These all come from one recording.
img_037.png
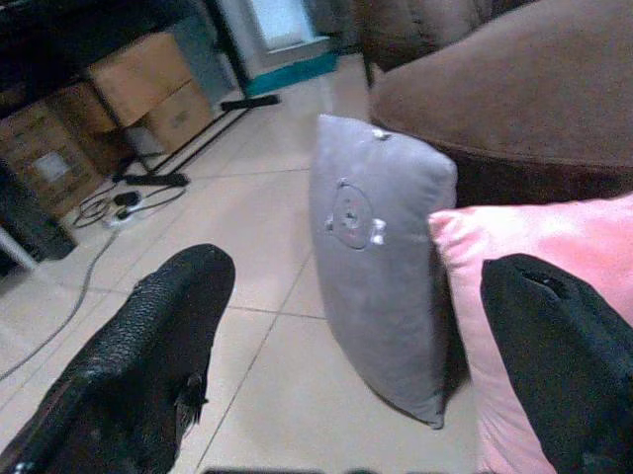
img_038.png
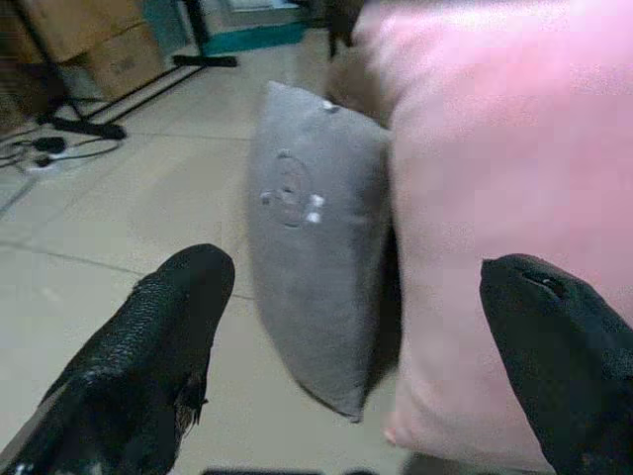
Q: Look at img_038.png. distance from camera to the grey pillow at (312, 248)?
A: approx. 40.6 centimeters
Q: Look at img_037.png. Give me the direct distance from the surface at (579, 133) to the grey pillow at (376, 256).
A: approx. 22.9 centimeters
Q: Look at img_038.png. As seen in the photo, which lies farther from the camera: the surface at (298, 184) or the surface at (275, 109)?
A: the surface at (275, 109)
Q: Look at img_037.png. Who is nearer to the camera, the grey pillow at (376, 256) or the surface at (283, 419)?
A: the grey pillow at (376, 256)
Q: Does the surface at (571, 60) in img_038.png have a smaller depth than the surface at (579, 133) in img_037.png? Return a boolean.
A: true
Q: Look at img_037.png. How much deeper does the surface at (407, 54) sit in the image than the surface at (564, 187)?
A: approx. 22.7 centimeters
